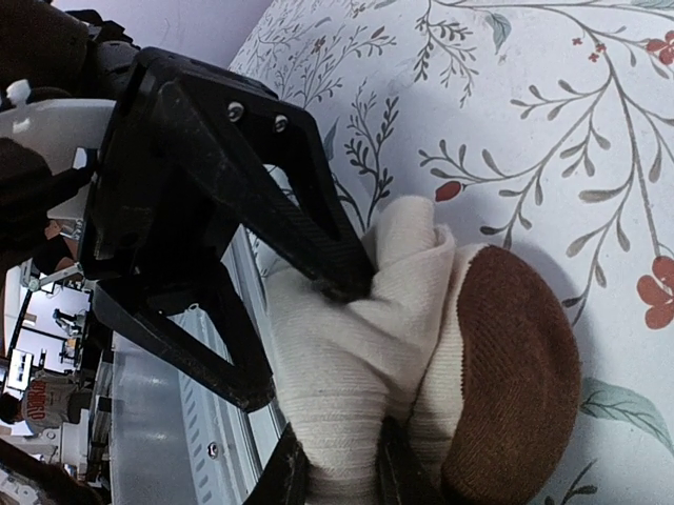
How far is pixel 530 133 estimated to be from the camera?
9.7 centimetres

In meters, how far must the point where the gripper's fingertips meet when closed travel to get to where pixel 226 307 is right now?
0.077

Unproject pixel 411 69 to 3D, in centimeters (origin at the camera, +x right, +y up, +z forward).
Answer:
(3.4, 8.5, 15.3)

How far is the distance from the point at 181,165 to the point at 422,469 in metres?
0.095

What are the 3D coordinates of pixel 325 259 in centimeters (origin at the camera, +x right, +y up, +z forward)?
(-0.3, -0.2, 8.9)

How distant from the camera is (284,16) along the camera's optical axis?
1.251 ft

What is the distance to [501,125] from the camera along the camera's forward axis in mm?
106

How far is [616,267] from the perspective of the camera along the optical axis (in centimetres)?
6.8

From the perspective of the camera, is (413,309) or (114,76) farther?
(114,76)

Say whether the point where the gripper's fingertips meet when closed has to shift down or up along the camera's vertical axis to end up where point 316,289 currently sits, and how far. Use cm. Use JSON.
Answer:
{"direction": "up", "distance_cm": 4.2}

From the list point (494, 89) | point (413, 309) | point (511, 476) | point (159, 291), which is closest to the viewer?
point (511, 476)

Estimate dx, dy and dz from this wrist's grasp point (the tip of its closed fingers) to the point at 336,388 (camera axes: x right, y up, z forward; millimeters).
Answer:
(-2, 22, -18)

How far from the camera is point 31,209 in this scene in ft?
0.254

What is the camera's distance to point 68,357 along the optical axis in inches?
116.89

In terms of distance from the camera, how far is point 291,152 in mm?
124

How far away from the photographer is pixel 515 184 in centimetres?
9.7

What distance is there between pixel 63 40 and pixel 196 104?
0.101 metres

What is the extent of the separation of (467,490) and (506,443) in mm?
13

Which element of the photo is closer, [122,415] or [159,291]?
[159,291]

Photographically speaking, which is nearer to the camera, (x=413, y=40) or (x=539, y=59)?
(x=539, y=59)

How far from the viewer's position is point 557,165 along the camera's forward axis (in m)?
0.088

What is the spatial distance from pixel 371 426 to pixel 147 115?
10.1cm

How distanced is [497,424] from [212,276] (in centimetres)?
13.2

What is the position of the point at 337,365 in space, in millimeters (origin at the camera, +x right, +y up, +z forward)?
(0, -26, 78)

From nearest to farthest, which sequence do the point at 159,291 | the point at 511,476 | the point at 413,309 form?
1. the point at 511,476
2. the point at 413,309
3. the point at 159,291

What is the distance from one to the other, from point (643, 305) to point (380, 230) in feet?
0.232

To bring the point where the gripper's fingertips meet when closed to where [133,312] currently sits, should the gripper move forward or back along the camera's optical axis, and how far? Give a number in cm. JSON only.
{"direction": "forward", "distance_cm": 2.3}
